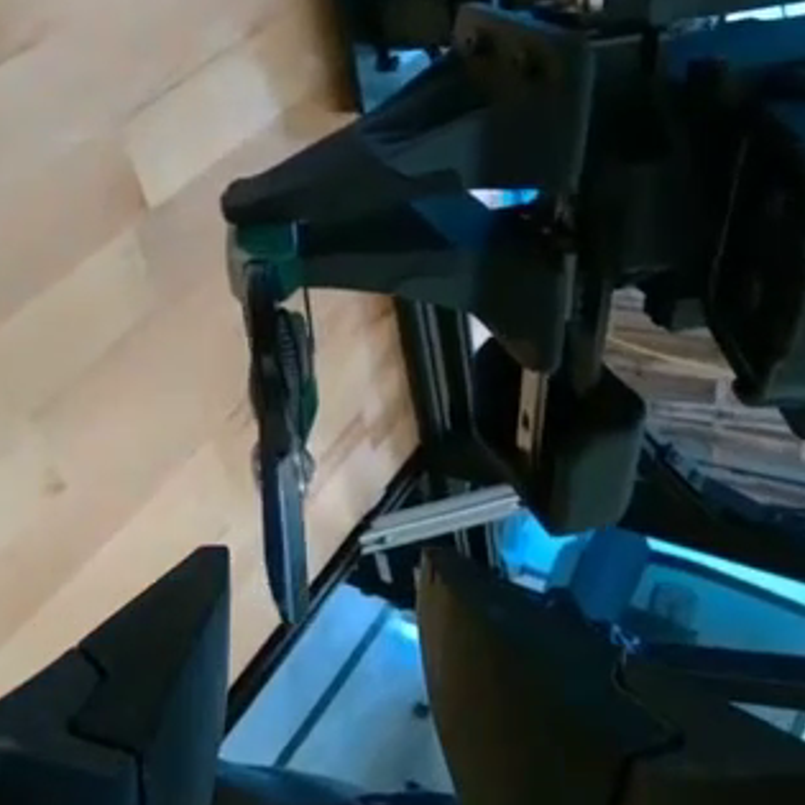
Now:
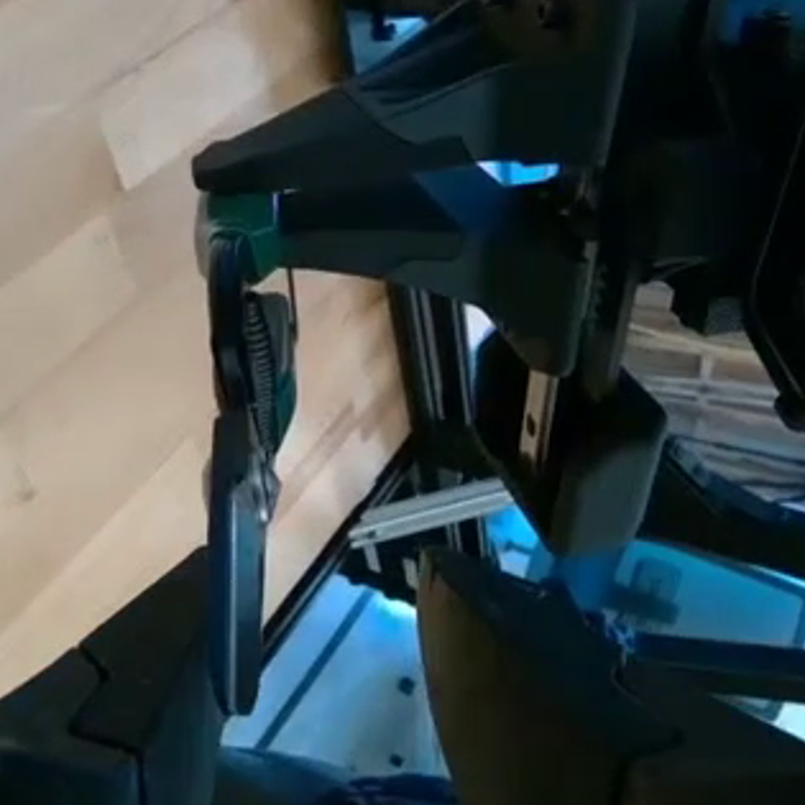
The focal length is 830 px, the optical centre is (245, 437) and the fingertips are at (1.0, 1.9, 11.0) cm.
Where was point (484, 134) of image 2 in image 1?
[473, 166]
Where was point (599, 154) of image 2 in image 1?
[572, 180]
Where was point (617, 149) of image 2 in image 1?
[587, 175]
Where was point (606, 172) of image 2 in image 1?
[579, 195]
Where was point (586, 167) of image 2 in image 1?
[562, 191]
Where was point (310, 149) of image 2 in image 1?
[322, 185]
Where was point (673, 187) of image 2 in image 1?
[635, 205]
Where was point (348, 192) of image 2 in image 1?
[357, 221]
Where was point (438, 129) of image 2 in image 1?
[432, 163]
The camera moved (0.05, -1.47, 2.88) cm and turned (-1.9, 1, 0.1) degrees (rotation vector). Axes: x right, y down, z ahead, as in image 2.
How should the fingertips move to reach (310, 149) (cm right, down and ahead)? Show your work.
Same point in image 1: (322, 185)
Lens distortion: small
Corrected for the turn = (322, 185) rotated by (1.9, -1, -0.1) degrees = (308, 155)
Shift in y = 155 - 149 = 6 px, too small to triangulate
Depth by eye ≈ 16.4 cm
Right of the camera = (x - centre x) * depth / focal length = (310 - 245) * 16.4 / 830 = 1.3 cm
Down from the camera = (y - centre y) * depth / focal length = (149 - 437) * 16.4 / 830 = -5.7 cm
From the fingertips = (right, down, depth) - fingertips = (1.3, -5.7, 16.4) - (1.0, 1.9, 11.0) = (0.3, -7.6, 5.4) cm
If I closed now, would that point be between the fingertips? no
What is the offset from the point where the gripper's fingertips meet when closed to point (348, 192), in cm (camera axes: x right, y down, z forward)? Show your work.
Same point in image 1: (357, 221)
Lens distortion: small
Corrected for the turn = (357, 221) rotated by (1.9, -1, -0.1) degrees = (343, 192)
Shift in x = 343 - 348 = -5 px, too small to triangulate
Depth by eye ≈ 17.4 cm
Right of the camera = (x - centre x) * depth / focal length = (348 - 245) * 17.4 / 830 = 2.2 cm
Down from the camera = (y - centre y) * depth / focal length = (192 - 437) * 17.4 / 830 = -5.1 cm
From the fingertips = (right, down, depth) - fingertips = (2.2, -5.1, 17.4) - (1.0, 1.9, 11.0) = (1.2, -7.0, 6.4) cm
If I closed now, would that point be between the fingertips? no
